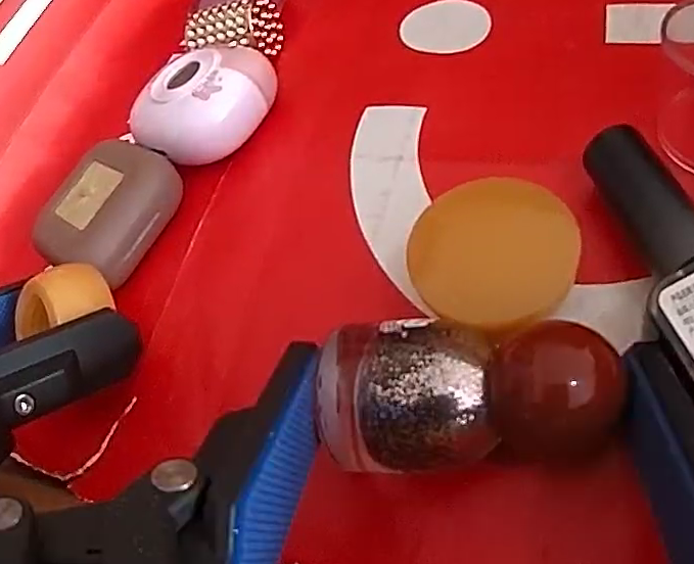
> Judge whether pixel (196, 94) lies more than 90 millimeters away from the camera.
Yep
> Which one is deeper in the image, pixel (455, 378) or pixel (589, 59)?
Pixel (589, 59), it's more distant.
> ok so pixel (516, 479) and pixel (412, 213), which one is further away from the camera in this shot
Pixel (412, 213), it's more distant.
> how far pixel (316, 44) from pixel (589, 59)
Roughly 100 millimeters in a straight line.
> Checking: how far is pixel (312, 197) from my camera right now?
Roughly 180 millimeters.
